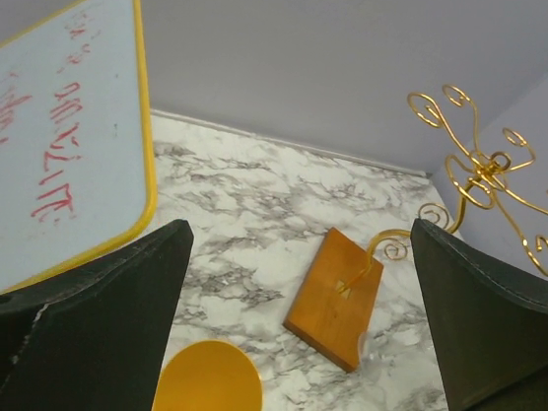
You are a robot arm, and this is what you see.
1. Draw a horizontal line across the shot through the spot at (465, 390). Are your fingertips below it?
No
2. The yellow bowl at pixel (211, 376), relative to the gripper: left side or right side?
Left
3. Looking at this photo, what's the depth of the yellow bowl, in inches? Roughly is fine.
About 13 inches
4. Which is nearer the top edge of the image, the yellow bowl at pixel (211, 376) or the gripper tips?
The gripper tips
